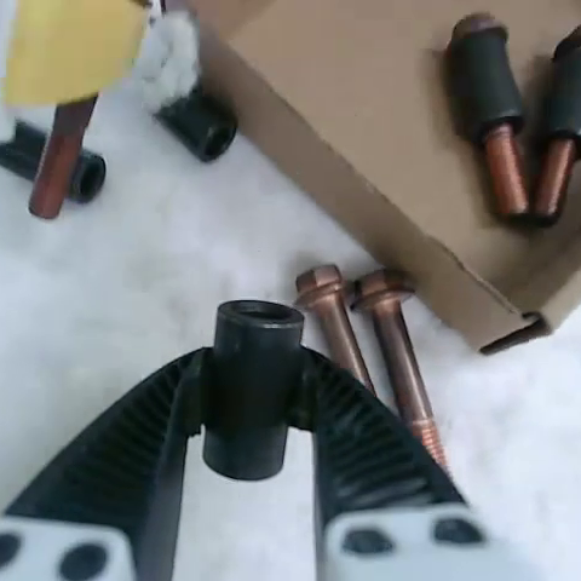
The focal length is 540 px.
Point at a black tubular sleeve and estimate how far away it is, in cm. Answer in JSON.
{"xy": [248, 406], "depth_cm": 12.0}
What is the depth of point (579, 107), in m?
0.18
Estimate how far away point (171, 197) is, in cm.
19.5
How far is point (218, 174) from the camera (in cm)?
19.9
